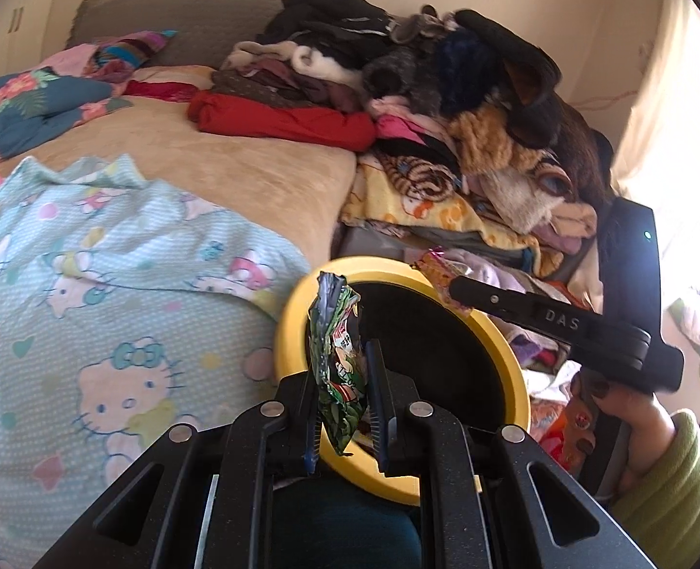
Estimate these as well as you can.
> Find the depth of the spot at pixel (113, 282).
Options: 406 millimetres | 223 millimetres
223 millimetres
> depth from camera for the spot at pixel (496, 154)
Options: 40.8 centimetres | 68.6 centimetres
68.6 centimetres
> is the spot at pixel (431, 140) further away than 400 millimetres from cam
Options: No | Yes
Yes
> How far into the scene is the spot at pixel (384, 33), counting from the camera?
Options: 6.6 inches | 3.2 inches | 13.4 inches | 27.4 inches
27.4 inches
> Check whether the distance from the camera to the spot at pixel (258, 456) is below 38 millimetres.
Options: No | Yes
No
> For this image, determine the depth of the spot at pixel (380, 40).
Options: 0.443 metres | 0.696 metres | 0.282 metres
0.696 metres
